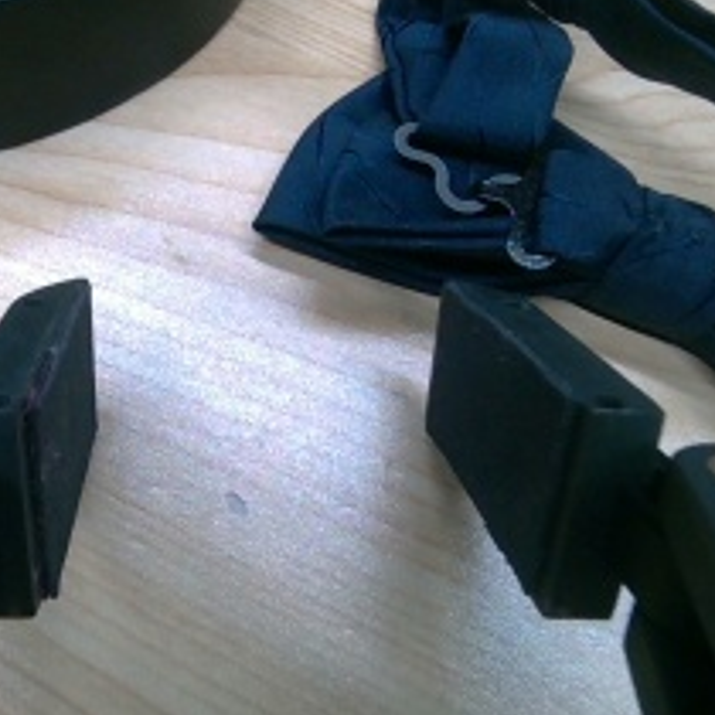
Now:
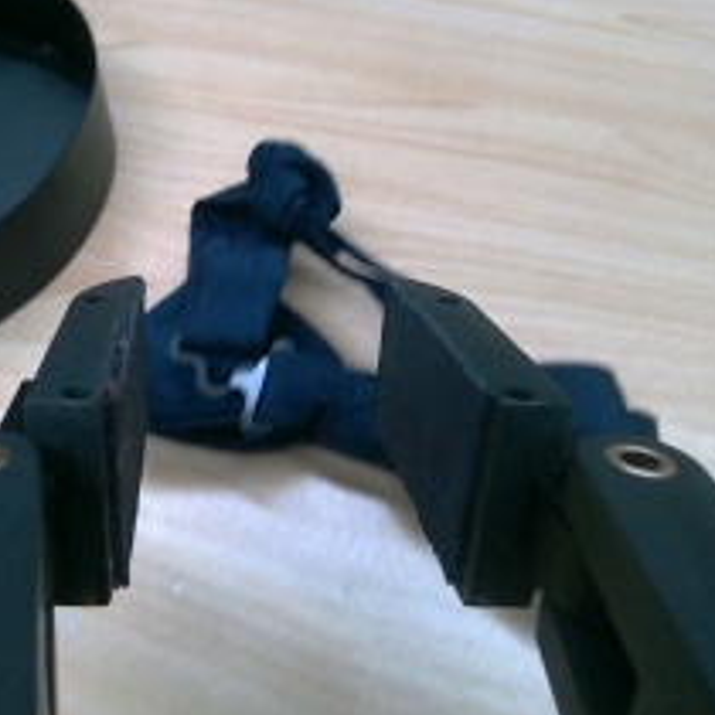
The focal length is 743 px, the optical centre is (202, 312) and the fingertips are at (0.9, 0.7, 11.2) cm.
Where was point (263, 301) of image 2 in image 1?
[541, 88]
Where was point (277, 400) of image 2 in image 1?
[558, 226]
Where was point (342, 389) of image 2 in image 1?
[655, 221]
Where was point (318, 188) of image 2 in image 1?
out of view
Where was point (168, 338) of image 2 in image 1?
[381, 134]
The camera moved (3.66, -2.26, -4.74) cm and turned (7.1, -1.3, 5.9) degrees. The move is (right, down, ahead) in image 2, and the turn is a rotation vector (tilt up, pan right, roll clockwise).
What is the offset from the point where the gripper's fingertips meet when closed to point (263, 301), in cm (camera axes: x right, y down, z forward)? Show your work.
Same point in image 1: (541, 88)
Lens distortion: small
With the camera's turn undone = (541, 88) rotated by (-7.1, 1.3, -5.9) degrees = (531, 150)
Parallax in x = 531 − 263 = 268 px
Pixels from centre = 531 − 202 = 329 px
Depth = (focal length × move right − pixels from centre × move ahead) / parallax = (743 × 3.66 − 329 × (-4.74)) / 268 = (2719.38 − (-1559.46)) / 268 = 4278.84 / 268 = 16.0 cm
Right of the camera = (x − centre x) × depth / focal length = (263 − 202) × 16.0 / 743 = 1.3 cm
Down from the camera = (y − centre y) × depth / focal length = (301 − 312) × 16.0 / 743 = -0.2 cm
From the fingertips = (right, down, depth) − fingertips = (1.3, -0.2, 16.0) − (0.9, 0.7, 11.2) = (0.4, -0.9, 4.8) cm
Between the fingers? no
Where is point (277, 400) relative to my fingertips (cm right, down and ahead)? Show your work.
Same point in image 1: (558, 226)
Lens distortion: small
With the camera's turn undone = (558, 226) rotated by (-7.1, 1.3, -5.9) degrees = (569, 281)
Parallax in x = 569 − 277 = 292 px
Pixels from centre = 569 − 202 = 367 px
Depth = (focal length × move right − pixels from centre × move ahead) / parallax = (743 × 3.66 − 367 × (-4.74)) / 292 = (2719.38 − (-1739.58)) / 292 = 4458.96 / 292 = 15.3 cm
Right of the camera = (x − centre x) × depth / focal length = (277 − 202) × 15.3 / 743 = 1.5 cm
Down from the camera = (y − centre y) × depth / focal length = (400 − 312) × 15.3 / 743 = 1.8 cm
From the fingertips = (right, down, depth) − fingertips = (1.5, 1.8, 15.3) − (0.9, 0.7, 11.2) = (0.6, 1.1, 4.1) cm
Between the fingers? no
